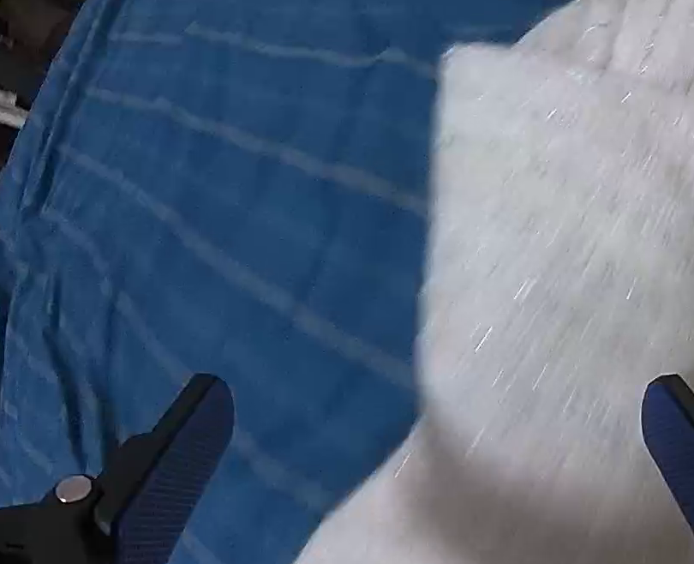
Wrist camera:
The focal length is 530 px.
Along the camera's viewing axis, point (319, 109) is 26.3 centimetres out.
In this image, the depth of point (245, 188) is roughly 27.9 centimetres.
Relative to point (184, 484), point (666, 335) is further back by 3.2 centimetres.
Of point (317, 462) and point (373, 534), the one in front from the camera's view is point (373, 534).
